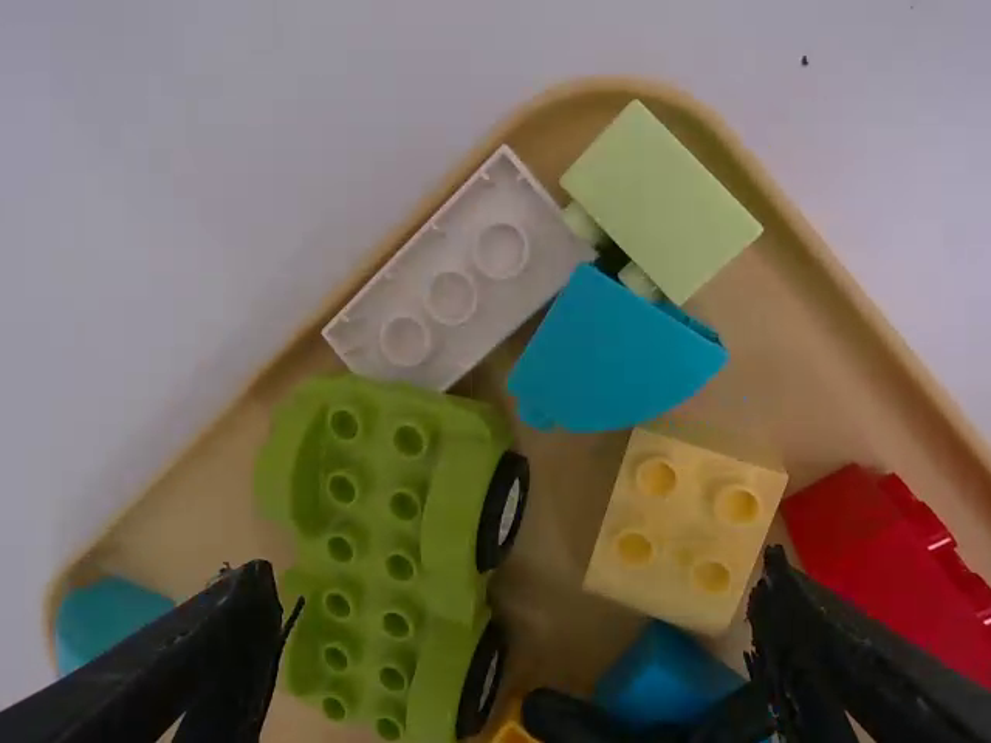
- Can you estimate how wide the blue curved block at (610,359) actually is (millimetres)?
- 29 millimetres
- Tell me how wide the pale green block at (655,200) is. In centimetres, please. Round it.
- 2 centimetres
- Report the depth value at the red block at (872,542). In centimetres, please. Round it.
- 11 centimetres
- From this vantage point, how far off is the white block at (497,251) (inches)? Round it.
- 5 inches
